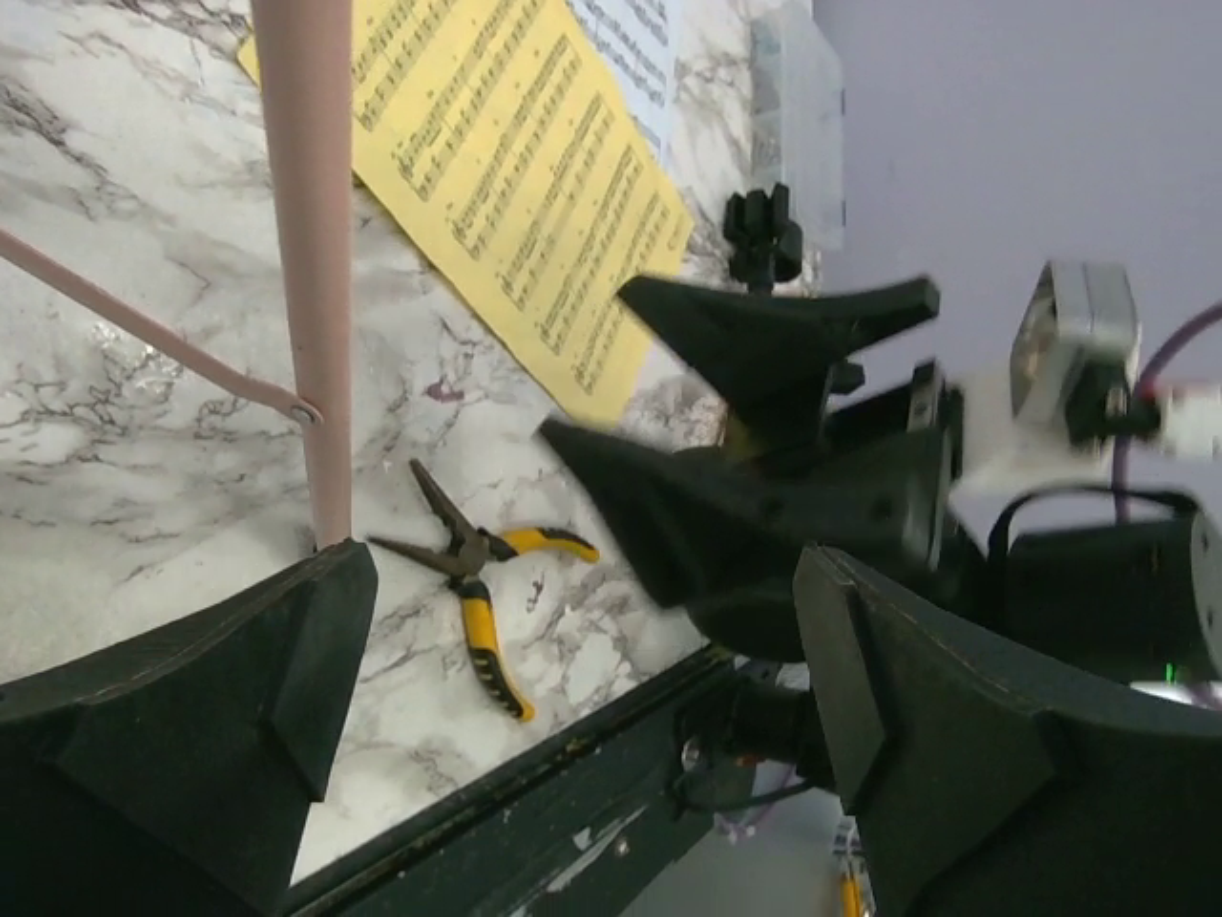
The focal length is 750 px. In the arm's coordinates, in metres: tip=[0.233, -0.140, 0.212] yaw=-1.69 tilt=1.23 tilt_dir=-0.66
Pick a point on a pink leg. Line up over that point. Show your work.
Pink leg: pixel (302, 37)
Going straight down, the gripper lands at: (131, 543)
Gap right in the picture ≈ -0.062 m, ignoring height (the point only appears right of the landing spot because of the viewpoint)
Gap up in the picture ≈ 0.076 m
Picture right, in the arm's axes = (cos(yaw), sin(yaw)) = (cos(-1.69), sin(-1.69)) = (-0.119, -0.993)
Picture up, in the arm's axes = (-sin(yaw), cos(yaw)) = (0.993, -0.119)
Move = gap right × picture right + gap up × picture up = -0.062 × (-0.119, -0.993) + 0.076 × (0.993, -0.119) = (0.083, 0.053) m
New position = tip + move = (0.233, -0.140) + (0.083, 0.053) = (0.316, -0.087) m
Distance to move = √(0.083² + 0.053²) = 0.098 m
Already lined up (within 0.02 m)? 0.098 ≥ 0.02, so no
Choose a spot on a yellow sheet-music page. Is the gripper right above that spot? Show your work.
Yellow sheet-music page: pixel (499, 144)
Going straight down, the gripper lands at: (131, 543)
Gap right in the picture ≈ 0.175 m
Gap up in the picture ≈ 0.215 m
Picture right, in the arm's axes = (cos(yaw), sin(yaw)) = (cos(-1.69), sin(-1.69)) = (-0.119, -0.993)
Picture up, in the arm's axes = (-sin(yaw), cos(yaw)) = (0.993, -0.119)
Move = gap right × picture right + gap up × picture up = 0.175 × (-0.119, -0.993) + 0.215 × (0.993, -0.119) = (0.193, -0.199) m
New position = tip + move = (0.233, -0.140) + (0.193, -0.199) = (0.426, -0.339) m
Distance to move = √(0.193² + (-0.199)²) = 0.277 m
Lined up (within 0.02 m)? 0.277 ≥ 0.02, so no
